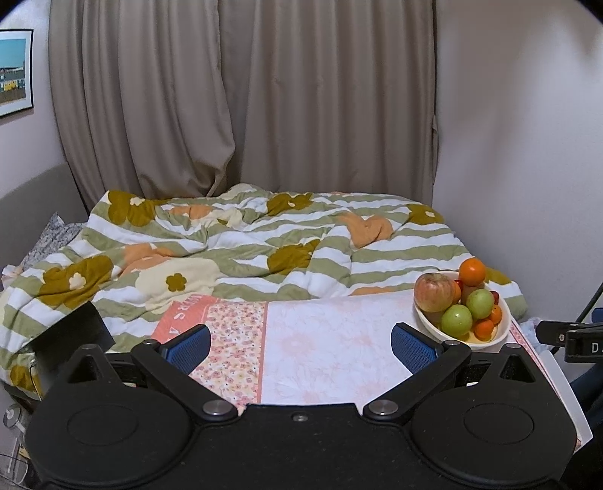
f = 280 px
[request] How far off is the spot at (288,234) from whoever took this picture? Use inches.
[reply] 42.4 in
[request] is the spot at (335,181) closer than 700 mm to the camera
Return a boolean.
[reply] false
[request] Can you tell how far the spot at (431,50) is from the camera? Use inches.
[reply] 41.6 in
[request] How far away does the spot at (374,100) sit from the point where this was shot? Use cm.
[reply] 127.8 cm
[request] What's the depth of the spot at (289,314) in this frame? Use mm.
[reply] 490 mm
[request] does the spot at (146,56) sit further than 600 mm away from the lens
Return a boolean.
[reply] true
